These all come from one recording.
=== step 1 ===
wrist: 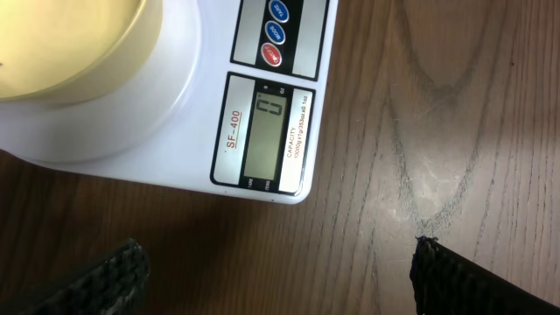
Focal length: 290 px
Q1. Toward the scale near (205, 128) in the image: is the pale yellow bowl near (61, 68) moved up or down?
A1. down

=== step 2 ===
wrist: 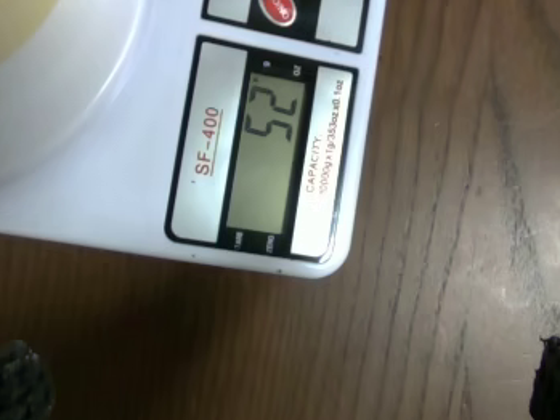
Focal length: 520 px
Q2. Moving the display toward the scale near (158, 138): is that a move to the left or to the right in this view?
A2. left

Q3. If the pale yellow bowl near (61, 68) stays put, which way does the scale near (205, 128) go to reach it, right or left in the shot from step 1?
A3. left

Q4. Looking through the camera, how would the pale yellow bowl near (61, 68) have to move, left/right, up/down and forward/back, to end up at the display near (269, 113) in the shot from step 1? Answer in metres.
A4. right 0.110 / down 0.020 / forward 0.025

